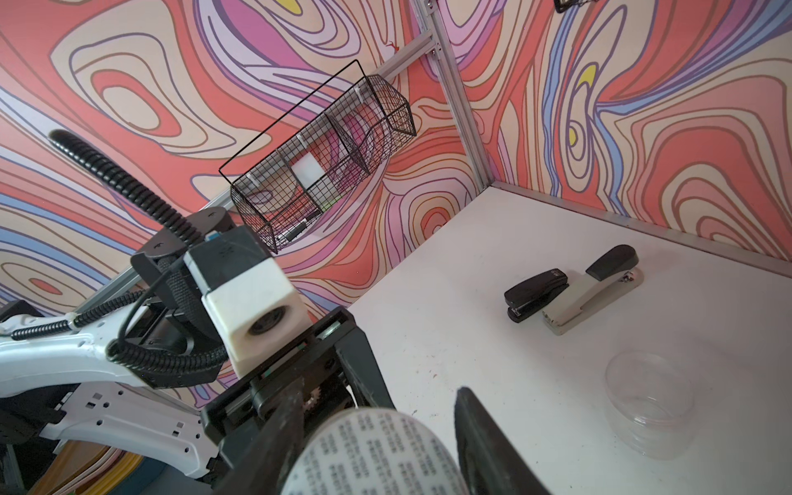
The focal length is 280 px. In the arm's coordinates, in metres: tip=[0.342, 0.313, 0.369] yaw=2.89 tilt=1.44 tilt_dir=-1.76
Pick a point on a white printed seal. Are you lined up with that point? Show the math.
White printed seal: at (376, 454)
Where the gripper would land if lowered vertically: below the image
Offset right in the image ~ 0.001 m
Offset up in the image ~ -0.016 m (measured in the arm's xy plane; from this camera angle, the point appears above the landing spot)
Image right, in the arm's axes = (cos(yaw), sin(yaw)) = (cos(2.89), sin(2.89)) = (-0.969, 0.249)
Image up, in the arm's axes = (-sin(yaw), cos(yaw)) = (-0.249, -0.969)
Move = offset right * image right + offset up * image up = 0.001 * (-0.969, 0.249) + (-0.016) * (-0.249, -0.969) = (0.003, 0.016) m
Target = tip + move = (0.342, 0.313) + (0.003, 0.016) = (0.345, 0.329) m
Distance to move = sqrt(0.003**2 + 0.016**2) = 0.016 m
Lined up (within 0.02 m)? 0.016 < 0.02, so yes
